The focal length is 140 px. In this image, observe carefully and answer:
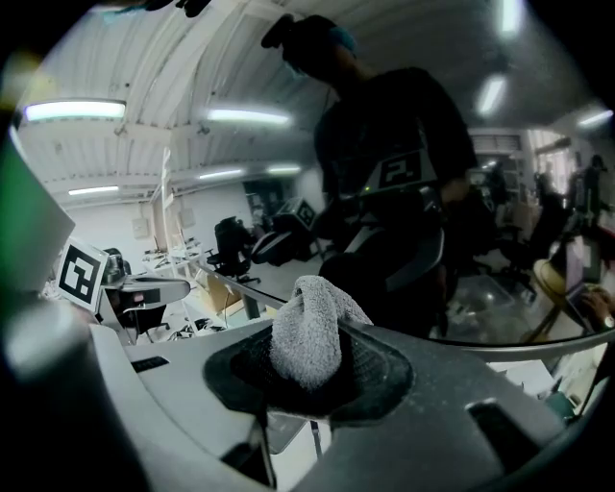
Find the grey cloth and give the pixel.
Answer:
(307,332)

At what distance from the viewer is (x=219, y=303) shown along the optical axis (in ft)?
2.755

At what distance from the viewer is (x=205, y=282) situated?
795 millimetres

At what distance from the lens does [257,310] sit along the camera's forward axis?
21.15 inches

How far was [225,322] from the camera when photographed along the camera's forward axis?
2.528 feet
